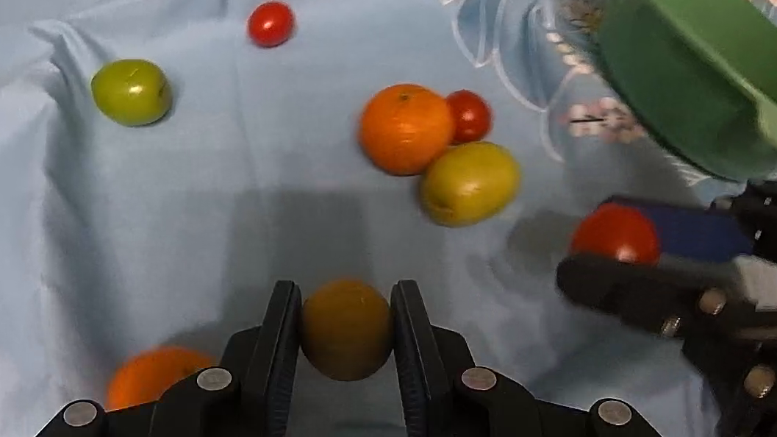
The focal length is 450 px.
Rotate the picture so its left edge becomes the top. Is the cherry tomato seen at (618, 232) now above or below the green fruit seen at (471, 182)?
below
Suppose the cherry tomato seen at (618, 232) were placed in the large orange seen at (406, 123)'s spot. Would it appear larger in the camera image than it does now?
no
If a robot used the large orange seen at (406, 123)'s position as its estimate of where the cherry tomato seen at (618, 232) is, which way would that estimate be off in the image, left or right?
left
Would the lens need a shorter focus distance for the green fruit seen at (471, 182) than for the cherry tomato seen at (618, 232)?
no
